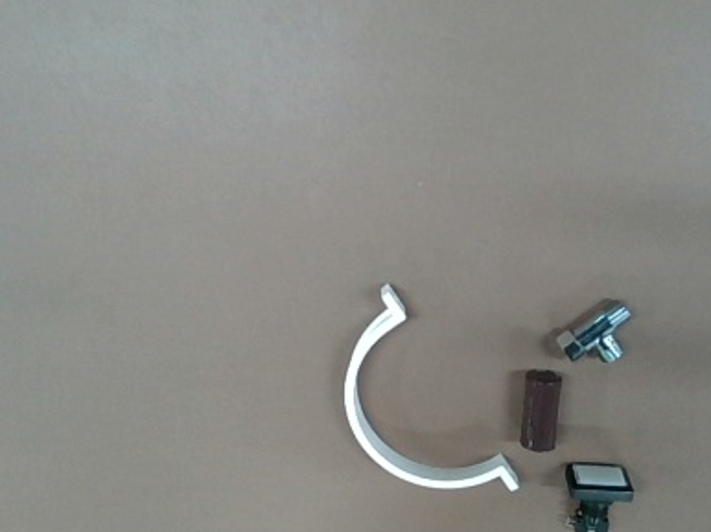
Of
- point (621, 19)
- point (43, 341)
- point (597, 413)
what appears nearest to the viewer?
point (621, 19)

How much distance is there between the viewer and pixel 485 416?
58.6 centimetres

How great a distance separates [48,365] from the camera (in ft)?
2.033

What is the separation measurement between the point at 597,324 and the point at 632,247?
0.218 ft

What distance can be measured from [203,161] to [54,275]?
6.34 inches

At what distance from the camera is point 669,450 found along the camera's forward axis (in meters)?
0.574

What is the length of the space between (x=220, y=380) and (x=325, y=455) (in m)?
0.111

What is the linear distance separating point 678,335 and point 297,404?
317mm

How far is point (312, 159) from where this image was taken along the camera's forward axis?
1.832 ft

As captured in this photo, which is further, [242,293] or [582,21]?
[242,293]

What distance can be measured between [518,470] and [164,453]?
0.308 metres

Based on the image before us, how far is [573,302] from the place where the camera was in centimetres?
55.8

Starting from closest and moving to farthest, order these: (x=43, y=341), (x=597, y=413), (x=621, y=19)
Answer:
(x=621, y=19) → (x=597, y=413) → (x=43, y=341)

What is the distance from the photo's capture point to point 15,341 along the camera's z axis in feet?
2.029

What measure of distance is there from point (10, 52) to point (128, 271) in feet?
0.607

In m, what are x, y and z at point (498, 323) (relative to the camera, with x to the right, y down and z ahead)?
(0.115, 0.046, 0.568)

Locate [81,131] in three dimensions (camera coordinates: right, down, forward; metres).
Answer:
(-0.211, -0.103, 0.574)

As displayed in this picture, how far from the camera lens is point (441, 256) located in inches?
22.15

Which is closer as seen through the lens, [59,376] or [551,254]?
[551,254]

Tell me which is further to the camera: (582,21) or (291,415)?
(291,415)

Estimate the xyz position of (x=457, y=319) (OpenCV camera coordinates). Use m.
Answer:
(0.083, 0.044, 0.572)

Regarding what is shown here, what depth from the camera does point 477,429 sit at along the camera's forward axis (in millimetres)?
589

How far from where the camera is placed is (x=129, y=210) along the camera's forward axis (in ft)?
1.913
